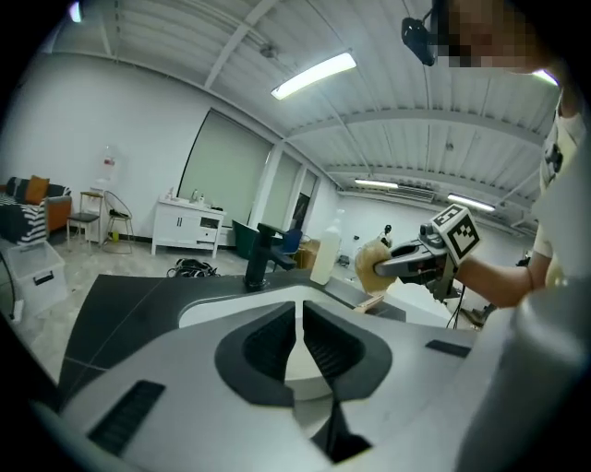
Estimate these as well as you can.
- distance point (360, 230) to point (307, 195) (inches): 86.0
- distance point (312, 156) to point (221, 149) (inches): 96.6
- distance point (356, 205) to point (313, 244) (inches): 103.3
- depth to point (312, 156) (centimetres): 369.0
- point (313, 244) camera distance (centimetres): 330.1
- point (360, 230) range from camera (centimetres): 456.9
